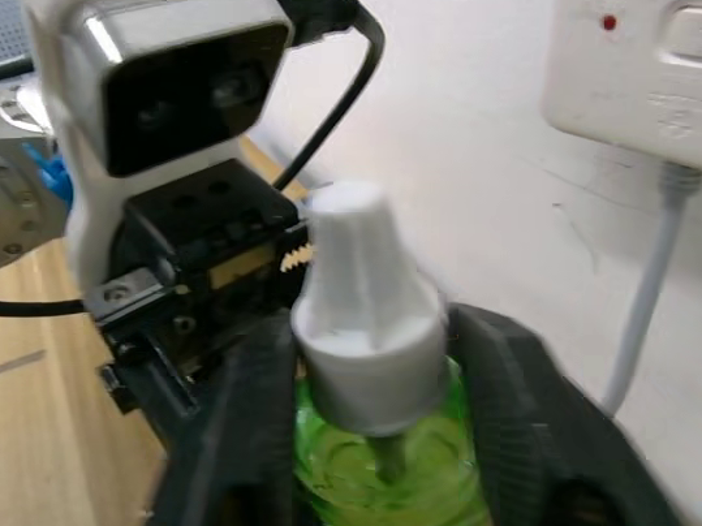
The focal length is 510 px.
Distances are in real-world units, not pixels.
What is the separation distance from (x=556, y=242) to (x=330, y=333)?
0.227 meters

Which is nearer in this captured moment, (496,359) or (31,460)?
(496,359)

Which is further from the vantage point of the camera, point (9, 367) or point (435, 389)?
point (9, 367)

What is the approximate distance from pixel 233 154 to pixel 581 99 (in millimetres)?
108

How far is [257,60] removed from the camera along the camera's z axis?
0.106 meters

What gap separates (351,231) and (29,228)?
0.521ft

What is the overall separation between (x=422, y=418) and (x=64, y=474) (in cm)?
31.1

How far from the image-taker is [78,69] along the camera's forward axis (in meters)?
0.092

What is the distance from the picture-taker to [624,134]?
15.6 cm

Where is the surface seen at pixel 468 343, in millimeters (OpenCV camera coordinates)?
(19, 13, 85)

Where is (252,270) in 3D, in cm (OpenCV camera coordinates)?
(-2.7, 0.2, 14.0)

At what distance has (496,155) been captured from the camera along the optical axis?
0.296 metres

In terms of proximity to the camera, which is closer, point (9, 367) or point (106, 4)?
point (106, 4)

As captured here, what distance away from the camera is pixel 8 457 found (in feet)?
1.051

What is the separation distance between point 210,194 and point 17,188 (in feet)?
0.277

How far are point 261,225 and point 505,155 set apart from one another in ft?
0.646

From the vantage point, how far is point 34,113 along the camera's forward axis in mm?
173

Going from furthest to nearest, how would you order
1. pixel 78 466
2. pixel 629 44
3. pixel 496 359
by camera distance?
1. pixel 78 466
2. pixel 629 44
3. pixel 496 359

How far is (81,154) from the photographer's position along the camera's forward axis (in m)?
0.119

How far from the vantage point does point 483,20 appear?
0.879 feet

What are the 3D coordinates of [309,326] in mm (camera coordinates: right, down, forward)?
(-7, 11, 85)

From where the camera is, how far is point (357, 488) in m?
0.094

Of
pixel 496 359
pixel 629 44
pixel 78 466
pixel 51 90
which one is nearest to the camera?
pixel 496 359
